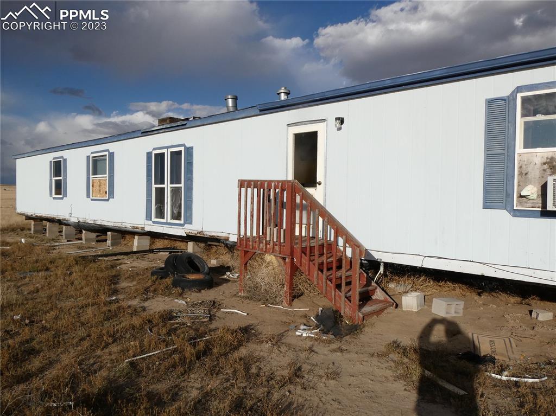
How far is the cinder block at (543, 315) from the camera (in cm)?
518.6
